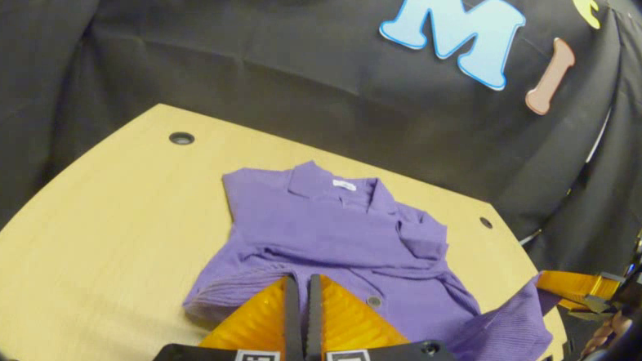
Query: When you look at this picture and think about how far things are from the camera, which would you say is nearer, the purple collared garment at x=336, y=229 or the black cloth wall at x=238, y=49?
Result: purple collared garment
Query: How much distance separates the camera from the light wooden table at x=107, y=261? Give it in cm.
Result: 24.4
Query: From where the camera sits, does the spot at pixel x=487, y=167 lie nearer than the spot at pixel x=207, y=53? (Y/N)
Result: N.
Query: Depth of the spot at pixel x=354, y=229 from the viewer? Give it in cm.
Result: 46.4
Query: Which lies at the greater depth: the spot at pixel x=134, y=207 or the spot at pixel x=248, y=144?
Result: spot at pixel x=248, y=144
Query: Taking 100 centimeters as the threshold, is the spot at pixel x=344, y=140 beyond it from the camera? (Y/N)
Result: N.
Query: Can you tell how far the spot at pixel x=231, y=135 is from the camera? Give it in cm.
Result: 65.6
